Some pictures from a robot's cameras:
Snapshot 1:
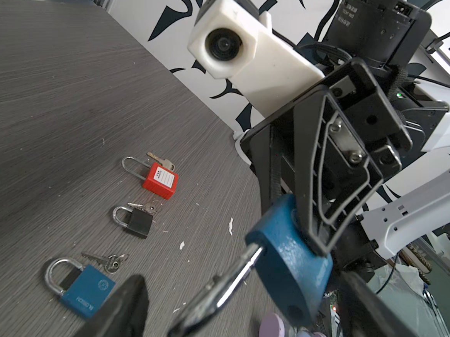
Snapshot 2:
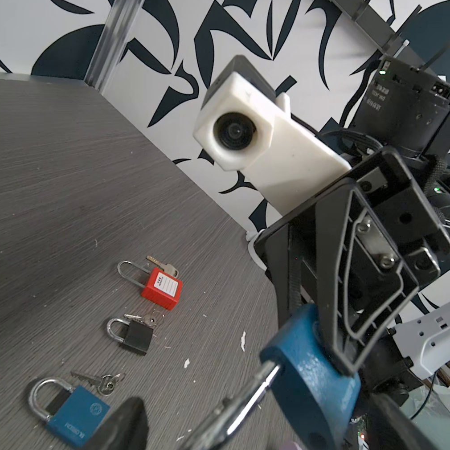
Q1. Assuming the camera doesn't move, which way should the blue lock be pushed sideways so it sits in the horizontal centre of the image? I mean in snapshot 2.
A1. right

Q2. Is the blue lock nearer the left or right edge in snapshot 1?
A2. left

